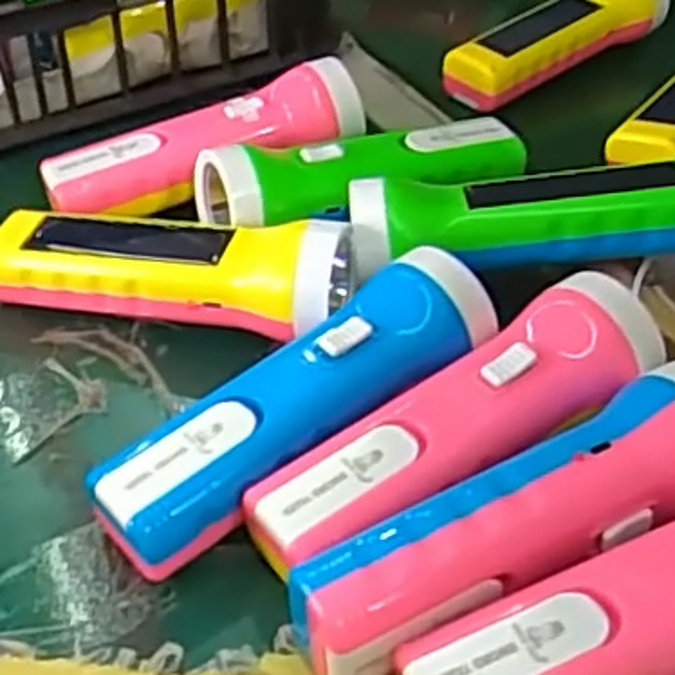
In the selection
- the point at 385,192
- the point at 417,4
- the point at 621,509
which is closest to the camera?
the point at 621,509

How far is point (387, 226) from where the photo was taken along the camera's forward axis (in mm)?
440

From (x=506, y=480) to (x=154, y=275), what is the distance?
0.179 metres

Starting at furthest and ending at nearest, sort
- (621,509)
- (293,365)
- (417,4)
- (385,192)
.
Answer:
(417,4) > (385,192) > (293,365) > (621,509)

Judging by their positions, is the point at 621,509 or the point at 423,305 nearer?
the point at 621,509

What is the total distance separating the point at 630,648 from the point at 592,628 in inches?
0.44

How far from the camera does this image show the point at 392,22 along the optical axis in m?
0.788

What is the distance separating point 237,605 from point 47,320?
174mm

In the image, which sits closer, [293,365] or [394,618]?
[394,618]

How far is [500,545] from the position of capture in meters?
0.324

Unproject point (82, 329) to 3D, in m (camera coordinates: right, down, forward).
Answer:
(-0.113, -0.004, 0.455)

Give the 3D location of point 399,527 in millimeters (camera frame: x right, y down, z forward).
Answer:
(19, 58, 326)

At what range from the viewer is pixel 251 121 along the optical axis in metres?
0.518

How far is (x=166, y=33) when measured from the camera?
1.934 ft

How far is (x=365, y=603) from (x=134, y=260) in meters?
0.191

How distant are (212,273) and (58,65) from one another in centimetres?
20.9

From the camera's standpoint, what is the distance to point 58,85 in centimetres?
56.9

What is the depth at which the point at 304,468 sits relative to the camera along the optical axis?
35.7cm

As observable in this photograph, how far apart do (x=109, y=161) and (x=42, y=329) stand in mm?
96

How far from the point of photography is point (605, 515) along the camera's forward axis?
0.335 m

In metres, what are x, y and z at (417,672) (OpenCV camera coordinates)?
(0.022, 0.094, 0.300)

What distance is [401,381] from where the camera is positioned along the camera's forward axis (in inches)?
15.20

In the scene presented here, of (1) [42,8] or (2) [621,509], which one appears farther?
(1) [42,8]
